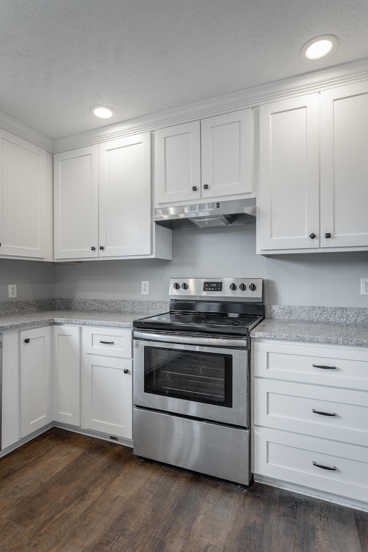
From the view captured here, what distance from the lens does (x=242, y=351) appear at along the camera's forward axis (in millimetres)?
1738

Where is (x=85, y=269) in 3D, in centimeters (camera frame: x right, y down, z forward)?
(-95, -6, 303)

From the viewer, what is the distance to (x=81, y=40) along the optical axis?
1609mm

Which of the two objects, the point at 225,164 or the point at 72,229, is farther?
the point at 72,229

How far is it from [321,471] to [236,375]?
2.08 feet

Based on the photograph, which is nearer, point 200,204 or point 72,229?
point 200,204

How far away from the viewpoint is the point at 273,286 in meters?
2.27

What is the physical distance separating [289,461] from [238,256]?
1.35 m

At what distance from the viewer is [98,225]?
8.47 ft

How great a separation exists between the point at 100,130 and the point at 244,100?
1179mm

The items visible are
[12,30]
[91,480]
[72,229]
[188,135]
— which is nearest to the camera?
[12,30]

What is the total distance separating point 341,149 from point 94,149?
1.85 m

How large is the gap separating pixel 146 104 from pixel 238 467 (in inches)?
94.1

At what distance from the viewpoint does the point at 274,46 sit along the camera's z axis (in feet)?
5.46

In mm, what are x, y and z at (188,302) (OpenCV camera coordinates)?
(34, 211, 2475)

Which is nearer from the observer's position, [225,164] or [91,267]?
[225,164]

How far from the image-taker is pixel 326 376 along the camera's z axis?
5.32 ft

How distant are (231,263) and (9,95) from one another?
1.91 metres

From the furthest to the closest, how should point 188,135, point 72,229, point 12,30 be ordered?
point 72,229
point 188,135
point 12,30

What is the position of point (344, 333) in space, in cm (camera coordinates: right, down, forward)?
(87, 31, 170)

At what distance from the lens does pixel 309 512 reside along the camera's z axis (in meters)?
1.56

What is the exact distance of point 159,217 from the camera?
225cm

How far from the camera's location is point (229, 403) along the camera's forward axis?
1772 mm
